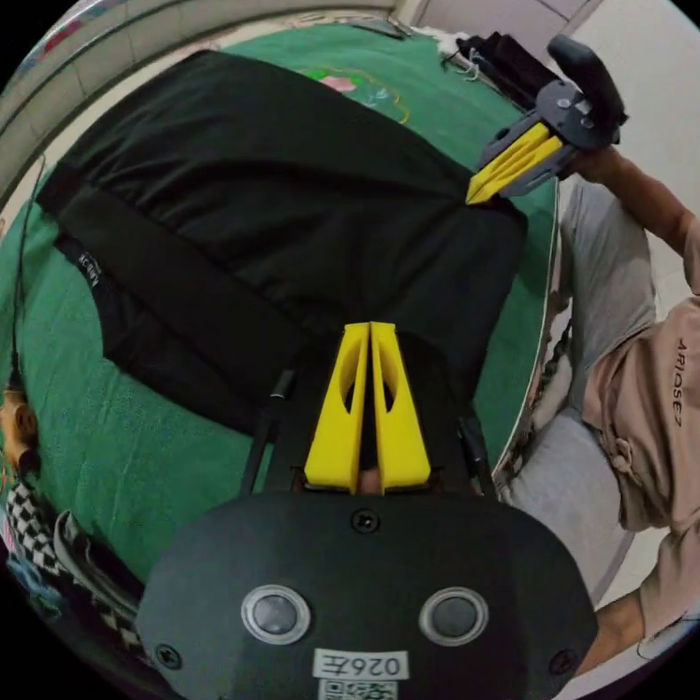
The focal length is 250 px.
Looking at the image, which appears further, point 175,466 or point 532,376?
point 532,376

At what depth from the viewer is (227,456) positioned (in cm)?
19.1

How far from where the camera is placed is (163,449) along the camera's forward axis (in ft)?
0.578

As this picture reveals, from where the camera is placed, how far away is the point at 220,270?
188 mm

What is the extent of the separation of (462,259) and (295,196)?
176 millimetres

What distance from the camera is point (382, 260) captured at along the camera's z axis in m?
0.217

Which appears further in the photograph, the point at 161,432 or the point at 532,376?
the point at 532,376

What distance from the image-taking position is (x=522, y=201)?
0.988 feet

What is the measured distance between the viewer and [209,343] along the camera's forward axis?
0.184 m

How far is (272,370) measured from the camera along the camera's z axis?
193 millimetres

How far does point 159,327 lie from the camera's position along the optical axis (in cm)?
17.5

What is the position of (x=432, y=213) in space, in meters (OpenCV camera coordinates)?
(0.087, -0.146, 0.231)

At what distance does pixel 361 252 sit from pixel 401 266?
0.131 ft

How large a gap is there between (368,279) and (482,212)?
173mm

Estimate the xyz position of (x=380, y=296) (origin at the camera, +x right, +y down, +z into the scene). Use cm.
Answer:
(2.7, -4.7, 21.4)

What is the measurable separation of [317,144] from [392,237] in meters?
0.136

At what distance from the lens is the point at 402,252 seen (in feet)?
0.722

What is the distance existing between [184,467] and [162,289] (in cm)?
15.2

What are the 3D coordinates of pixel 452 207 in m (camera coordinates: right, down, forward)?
(0.113, -0.160, 0.237)

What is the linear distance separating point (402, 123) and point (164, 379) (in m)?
0.450
